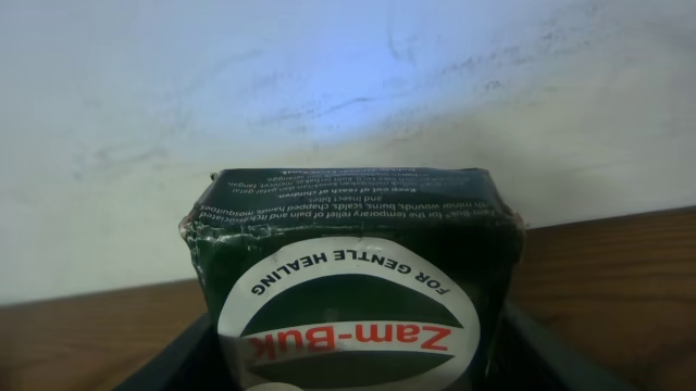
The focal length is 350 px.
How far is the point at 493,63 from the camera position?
0.564 feet

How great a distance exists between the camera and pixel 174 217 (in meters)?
0.286

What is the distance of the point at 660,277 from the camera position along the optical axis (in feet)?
0.712

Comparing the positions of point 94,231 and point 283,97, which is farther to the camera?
point 94,231

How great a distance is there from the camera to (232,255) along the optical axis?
64mm

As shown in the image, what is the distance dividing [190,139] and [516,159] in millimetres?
205

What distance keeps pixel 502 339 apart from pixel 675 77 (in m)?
0.184

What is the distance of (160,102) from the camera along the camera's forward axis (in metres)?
0.208

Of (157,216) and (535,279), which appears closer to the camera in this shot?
(535,279)

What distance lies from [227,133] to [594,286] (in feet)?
0.833

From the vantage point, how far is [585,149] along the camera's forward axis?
0.206 meters

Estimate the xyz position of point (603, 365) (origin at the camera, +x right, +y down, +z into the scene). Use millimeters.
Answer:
(145, 97, 197)

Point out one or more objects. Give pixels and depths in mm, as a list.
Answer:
- dark green Zam-Buk box (353, 270): 65 mm

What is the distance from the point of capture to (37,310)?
16.27 inches

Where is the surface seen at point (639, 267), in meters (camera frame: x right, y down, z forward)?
(0.189, 0.047, 0.224)

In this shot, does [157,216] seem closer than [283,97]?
No

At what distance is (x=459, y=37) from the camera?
0.165m
